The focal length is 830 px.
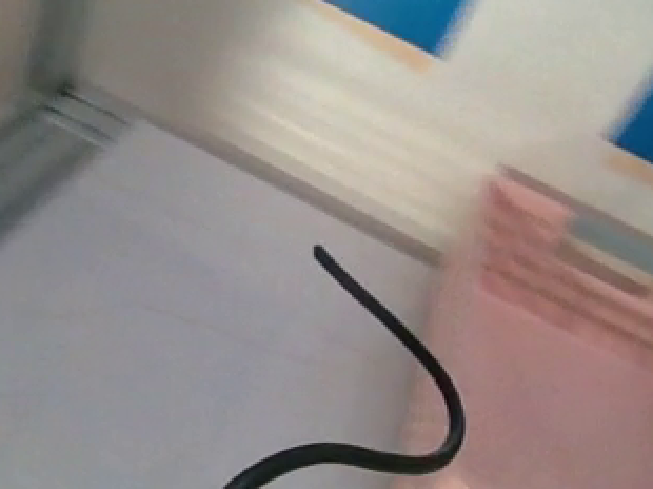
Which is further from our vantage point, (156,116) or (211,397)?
(156,116)

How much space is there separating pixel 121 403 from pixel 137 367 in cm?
2.7

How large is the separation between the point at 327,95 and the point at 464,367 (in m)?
0.22

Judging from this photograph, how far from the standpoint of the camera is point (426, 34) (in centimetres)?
58.4

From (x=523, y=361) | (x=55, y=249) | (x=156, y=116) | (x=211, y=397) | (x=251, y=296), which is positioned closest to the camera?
(x=211, y=397)

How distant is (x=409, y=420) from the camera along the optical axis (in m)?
0.48

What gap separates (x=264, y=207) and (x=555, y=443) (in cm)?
24.5

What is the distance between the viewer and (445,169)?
62.7cm

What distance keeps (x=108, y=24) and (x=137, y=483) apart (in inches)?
15.41

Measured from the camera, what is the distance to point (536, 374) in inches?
22.25

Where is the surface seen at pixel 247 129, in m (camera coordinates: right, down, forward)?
(-0.062, -0.089, 0.651)

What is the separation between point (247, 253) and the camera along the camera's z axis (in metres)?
0.54

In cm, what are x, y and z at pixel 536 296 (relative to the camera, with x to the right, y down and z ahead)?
(14.6, 3.8, 61.2)

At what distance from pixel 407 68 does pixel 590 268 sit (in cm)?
18.6

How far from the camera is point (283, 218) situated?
593 millimetres

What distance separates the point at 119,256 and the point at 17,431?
0.15 meters

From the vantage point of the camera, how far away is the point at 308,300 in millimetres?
533

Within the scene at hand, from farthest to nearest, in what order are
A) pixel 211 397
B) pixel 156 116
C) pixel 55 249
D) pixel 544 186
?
pixel 156 116, pixel 544 186, pixel 55 249, pixel 211 397

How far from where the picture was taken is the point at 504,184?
0.58 m

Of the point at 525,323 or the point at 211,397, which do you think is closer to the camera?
the point at 211,397

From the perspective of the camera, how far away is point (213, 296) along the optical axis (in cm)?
50.0

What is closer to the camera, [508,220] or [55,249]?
[55,249]

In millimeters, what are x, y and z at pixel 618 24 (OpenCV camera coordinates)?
(178, -135, 554)
